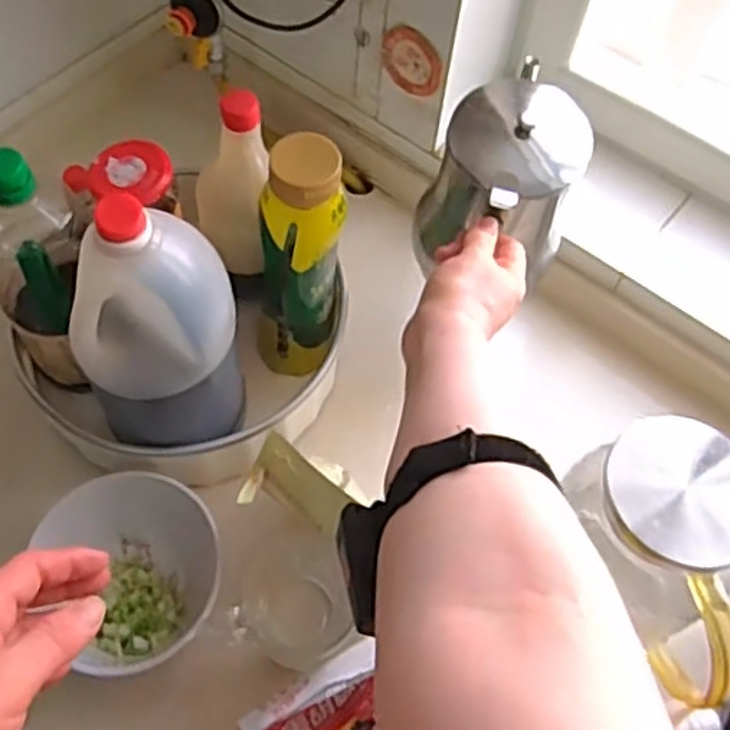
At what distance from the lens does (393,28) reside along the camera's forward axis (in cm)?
74.9

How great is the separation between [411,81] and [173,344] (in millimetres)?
390

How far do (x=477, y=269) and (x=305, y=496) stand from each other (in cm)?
19.3

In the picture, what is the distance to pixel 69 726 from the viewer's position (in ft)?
2.078

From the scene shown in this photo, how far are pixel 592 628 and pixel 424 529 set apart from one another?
0.273 ft

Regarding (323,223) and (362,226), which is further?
(362,226)

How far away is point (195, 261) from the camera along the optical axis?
539 mm

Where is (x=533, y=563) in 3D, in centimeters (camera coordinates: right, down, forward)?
(6.4, 7.5, 33.1)

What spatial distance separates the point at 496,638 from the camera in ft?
0.990

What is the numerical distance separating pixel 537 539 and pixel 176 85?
0.842 m

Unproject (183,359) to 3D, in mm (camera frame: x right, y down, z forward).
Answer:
(-123, -4, 554)

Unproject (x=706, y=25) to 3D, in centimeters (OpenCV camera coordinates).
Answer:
(30.8, -30.9, 75.6)

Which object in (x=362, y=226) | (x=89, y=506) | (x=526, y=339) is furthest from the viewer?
(x=526, y=339)

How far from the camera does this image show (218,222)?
28.19 inches

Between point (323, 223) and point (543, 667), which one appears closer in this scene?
point (543, 667)

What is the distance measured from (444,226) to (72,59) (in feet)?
1.597

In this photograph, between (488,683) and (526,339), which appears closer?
(488,683)

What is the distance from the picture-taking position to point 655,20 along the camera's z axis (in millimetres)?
795

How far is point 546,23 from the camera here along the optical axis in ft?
2.586

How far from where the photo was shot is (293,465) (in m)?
0.582

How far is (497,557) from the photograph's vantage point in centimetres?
33.6

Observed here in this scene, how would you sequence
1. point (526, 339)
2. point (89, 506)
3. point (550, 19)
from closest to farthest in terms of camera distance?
point (89, 506)
point (550, 19)
point (526, 339)

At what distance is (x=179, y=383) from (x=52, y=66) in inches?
19.50
